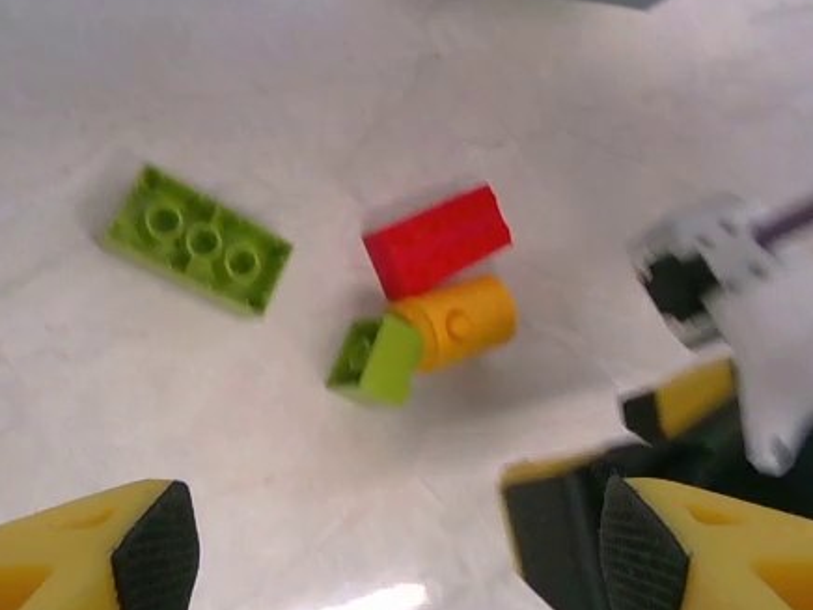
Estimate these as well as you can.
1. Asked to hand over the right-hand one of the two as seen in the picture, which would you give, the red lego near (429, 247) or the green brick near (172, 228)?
the red lego
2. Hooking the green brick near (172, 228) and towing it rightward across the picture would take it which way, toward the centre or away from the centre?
toward the centre
